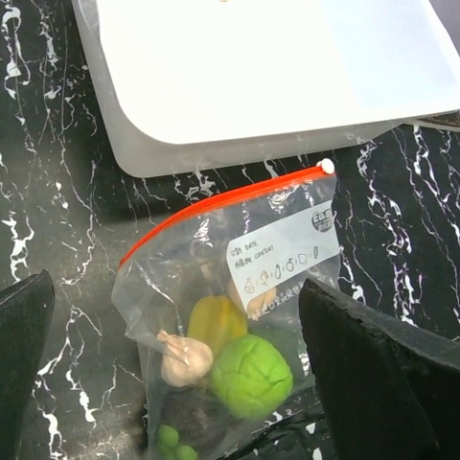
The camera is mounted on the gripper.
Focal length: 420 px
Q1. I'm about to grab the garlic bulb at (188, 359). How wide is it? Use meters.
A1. 0.042

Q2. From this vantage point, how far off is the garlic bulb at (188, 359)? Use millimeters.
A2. 349

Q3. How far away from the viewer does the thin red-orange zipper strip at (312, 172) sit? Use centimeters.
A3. 39.1

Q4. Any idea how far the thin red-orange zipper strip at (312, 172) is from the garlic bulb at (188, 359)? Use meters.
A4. 0.206

